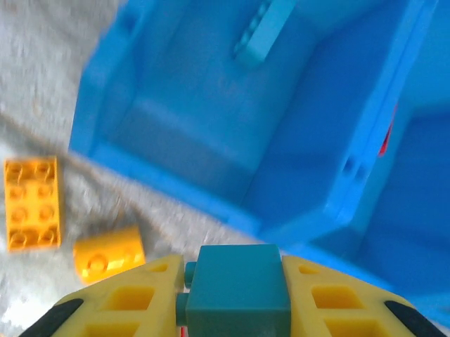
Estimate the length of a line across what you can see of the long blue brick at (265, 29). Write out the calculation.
Real size ≈ 2.6 cm
Endpoints: (251, 21), (277, 37)
Apparent size = √((277 - 251)² + (37 - 21)²) = 31 px
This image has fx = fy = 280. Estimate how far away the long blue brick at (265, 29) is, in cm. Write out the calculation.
Depth = focal length × real size / apparent size = 280 × 2.6 / 31 = 23.5 cm
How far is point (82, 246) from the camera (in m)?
0.198
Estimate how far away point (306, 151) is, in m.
0.204
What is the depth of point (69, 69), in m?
0.214
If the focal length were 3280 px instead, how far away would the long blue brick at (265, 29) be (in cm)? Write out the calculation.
Depth = focal length × real size / apparent size = 3280 × 2.6 / 31 = 275.1 cm
